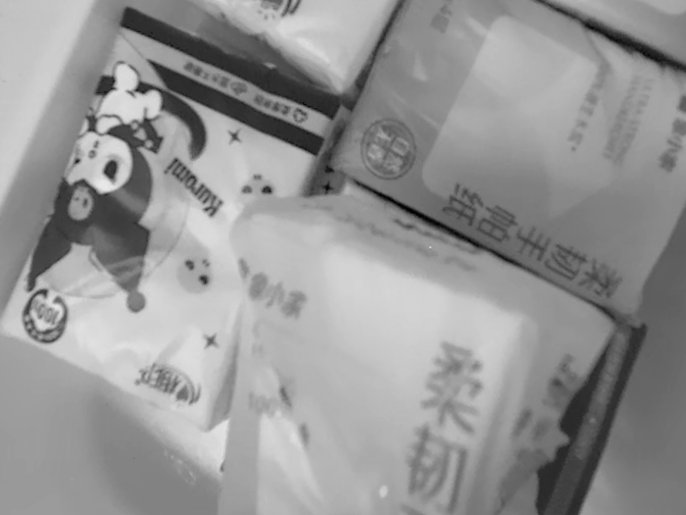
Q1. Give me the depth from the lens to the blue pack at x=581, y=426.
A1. Around 5.8in.

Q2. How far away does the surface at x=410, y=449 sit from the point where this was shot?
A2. Around 3.1in.

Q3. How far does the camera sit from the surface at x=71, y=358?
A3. Around 6.0in.

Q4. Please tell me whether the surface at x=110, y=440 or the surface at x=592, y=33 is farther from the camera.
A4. The surface at x=110, y=440.

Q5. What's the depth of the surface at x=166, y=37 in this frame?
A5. Around 5.8in.

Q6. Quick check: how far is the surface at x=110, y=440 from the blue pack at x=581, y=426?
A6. Around 5.4in.

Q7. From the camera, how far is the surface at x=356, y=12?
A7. Around 5.7in.

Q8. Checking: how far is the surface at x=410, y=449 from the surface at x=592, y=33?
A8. Around 4.0in.

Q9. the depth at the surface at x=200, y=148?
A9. Around 5.7in.

